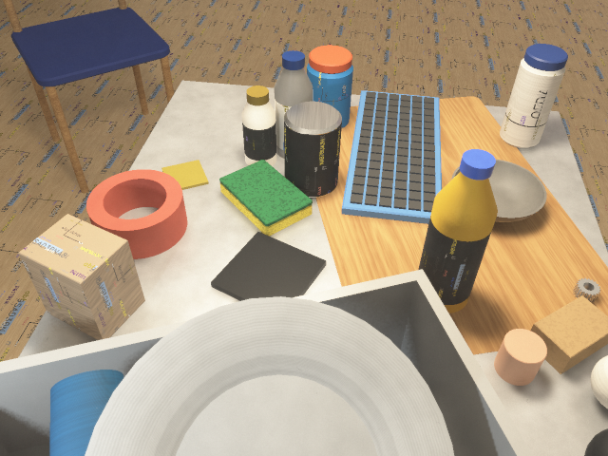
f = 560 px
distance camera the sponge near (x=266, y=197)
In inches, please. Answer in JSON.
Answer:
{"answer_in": 28.6}
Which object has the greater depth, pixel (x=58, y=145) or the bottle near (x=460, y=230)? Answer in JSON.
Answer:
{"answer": "pixel (x=58, y=145)"}
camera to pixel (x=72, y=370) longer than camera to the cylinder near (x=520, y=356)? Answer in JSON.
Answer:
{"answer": false}
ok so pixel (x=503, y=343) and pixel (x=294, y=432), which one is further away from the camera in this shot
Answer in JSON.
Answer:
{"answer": "pixel (x=503, y=343)"}
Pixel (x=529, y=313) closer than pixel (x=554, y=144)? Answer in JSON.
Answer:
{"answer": true}
